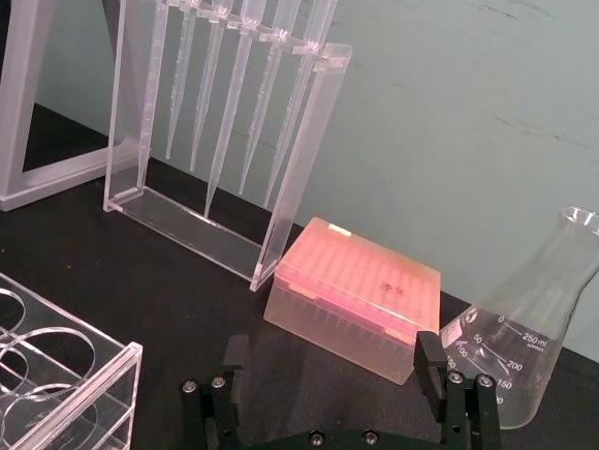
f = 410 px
Figure out whether the spot at pixel (390, 276) or the spot at pixel (103, 136) is nearer the camera. the spot at pixel (390, 276)
Figure out whether the spot at pixel (134, 200) or the spot at pixel (346, 447) is nearer the camera. the spot at pixel (346, 447)
Figure out whether the spot at pixel (511, 42) or the spot at pixel (323, 259) is nearer the camera. the spot at pixel (323, 259)
Along the viewing direction, how far away is the spot at pixel (16, 18)? Report lengths in mm. about 272 mm
